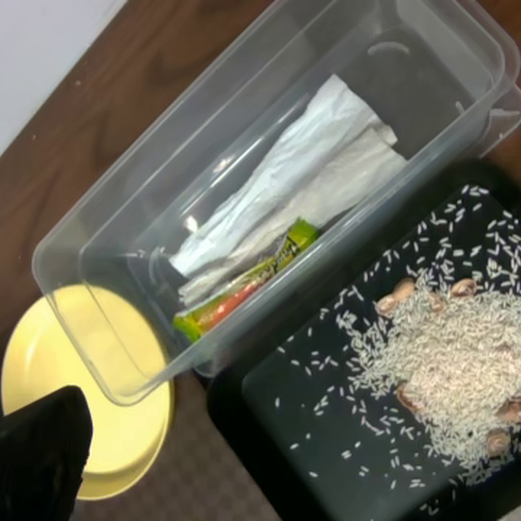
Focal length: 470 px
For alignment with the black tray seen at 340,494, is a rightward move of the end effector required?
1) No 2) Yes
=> 2
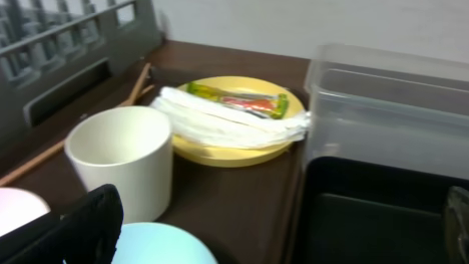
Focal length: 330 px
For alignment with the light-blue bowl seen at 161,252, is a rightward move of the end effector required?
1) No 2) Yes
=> 1
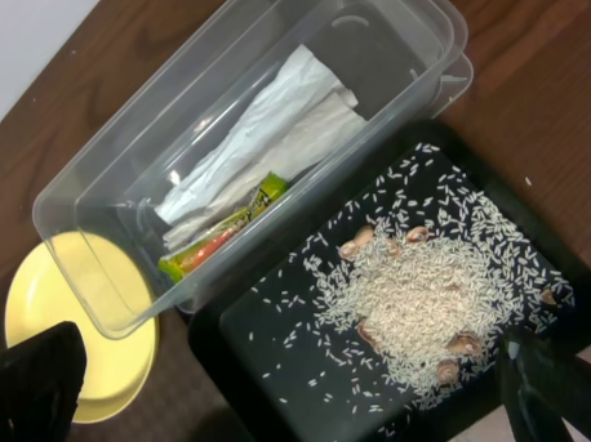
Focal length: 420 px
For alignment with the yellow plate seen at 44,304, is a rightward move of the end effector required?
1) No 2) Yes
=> 1
